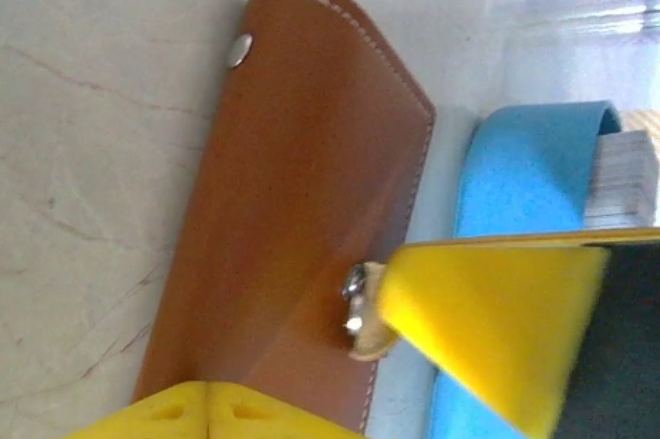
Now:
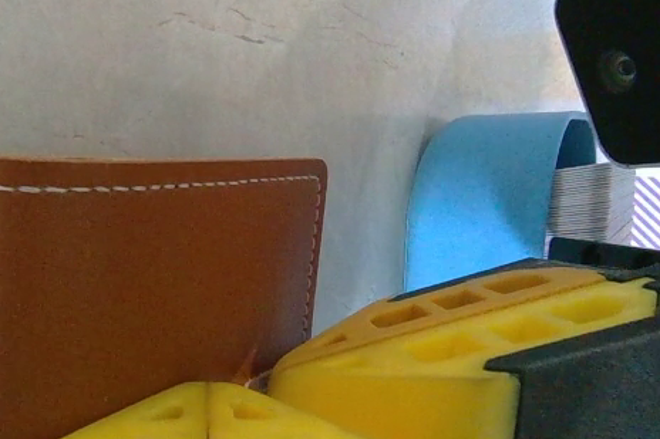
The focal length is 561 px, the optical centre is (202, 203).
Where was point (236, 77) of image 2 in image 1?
out of view
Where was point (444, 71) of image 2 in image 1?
[495, 73]
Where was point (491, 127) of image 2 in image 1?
[538, 111]
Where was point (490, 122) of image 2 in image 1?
[537, 108]
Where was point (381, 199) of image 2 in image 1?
[442, 157]
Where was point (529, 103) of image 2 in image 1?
hidden
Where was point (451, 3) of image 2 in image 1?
[504, 19]
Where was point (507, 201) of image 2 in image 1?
[553, 163]
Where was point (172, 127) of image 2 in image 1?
hidden
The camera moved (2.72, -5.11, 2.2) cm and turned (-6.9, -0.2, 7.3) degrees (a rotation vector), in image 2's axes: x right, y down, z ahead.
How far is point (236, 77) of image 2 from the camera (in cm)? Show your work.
Match in image 1: out of view, so can't triangulate
Depth ≈ 11.9 cm
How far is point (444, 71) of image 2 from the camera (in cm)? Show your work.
Match in image 1: (495, 73)
Lens distortion: small
Without the rotation = (495, 73) rotated by (6.9, 0.2, -7.3) degrees = (485, -39)
Parallax in y = -39 - 71 = -110 px
Pixels from centre = -39 - 203 = -242 px
Depth = (focal length × move down - pixels from centre × move ahead) / parallax = (561 × (-5.11) - (-242) × 2.2) / (-110) = (-2866.71 - (-532.4)) / (-110) = -2334.31 / (-110) = 21.2 cm
